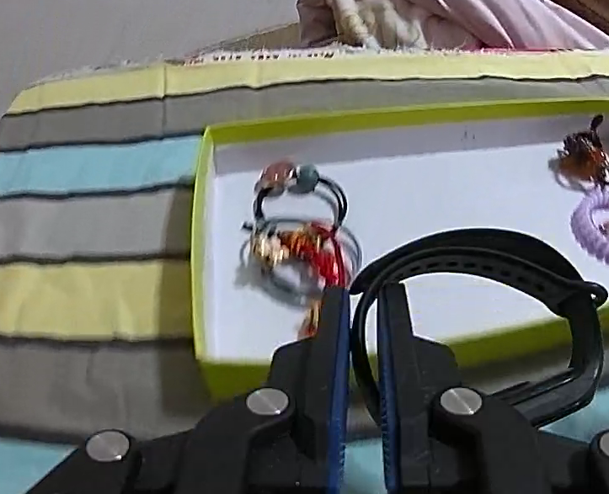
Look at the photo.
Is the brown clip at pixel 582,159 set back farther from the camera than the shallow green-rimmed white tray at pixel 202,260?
yes
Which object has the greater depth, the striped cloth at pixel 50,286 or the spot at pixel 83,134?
the spot at pixel 83,134
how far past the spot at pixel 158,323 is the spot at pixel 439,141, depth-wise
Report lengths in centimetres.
7.1 cm
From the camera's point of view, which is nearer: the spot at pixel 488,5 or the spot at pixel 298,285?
the spot at pixel 298,285
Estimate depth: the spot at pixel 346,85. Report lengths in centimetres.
36.3 cm
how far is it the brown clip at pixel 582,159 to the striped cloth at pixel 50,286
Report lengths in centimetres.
31.3 cm
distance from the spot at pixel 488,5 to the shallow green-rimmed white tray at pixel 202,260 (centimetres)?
48.8 cm
